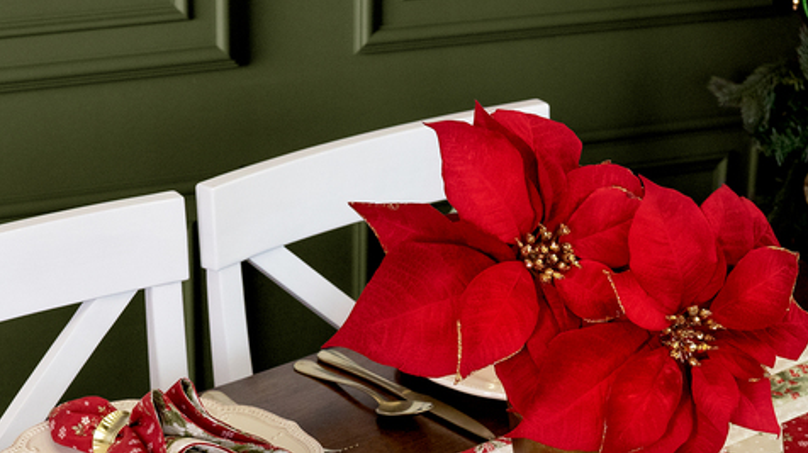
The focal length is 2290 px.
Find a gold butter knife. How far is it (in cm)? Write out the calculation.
Position in the image: (408, 394)
Opposite edges: (319, 352), (496, 436)
Size in pixels = √((496 - 319)² + (436 - 352)²) = 196 px
True size ≈ 18.0 cm
Distance from the camera = focal length × true size / size in pixels = 2290 × 18.0 / 196 = 210.3 cm
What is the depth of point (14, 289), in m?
2.170
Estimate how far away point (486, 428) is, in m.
2.078
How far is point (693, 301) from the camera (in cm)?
163.9
